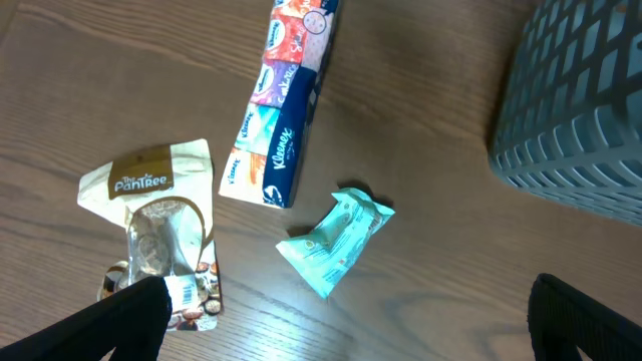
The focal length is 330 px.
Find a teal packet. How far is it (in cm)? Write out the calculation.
Location: (322, 252)
Endpoints: (299, 273), (372, 200)
Apparent span = sqrt((372 - 299)^2 + (273 - 200)^2) = 103 px
Real span: about 11.4 cm
Depth = focal length * real span / apparent span = 330 * 11.4 / 103 = 36.5 cm
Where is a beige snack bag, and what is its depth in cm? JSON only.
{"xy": [147, 191], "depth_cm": 36.4}
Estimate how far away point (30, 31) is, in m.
0.434
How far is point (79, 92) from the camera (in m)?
0.423
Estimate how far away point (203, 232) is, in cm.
39.5
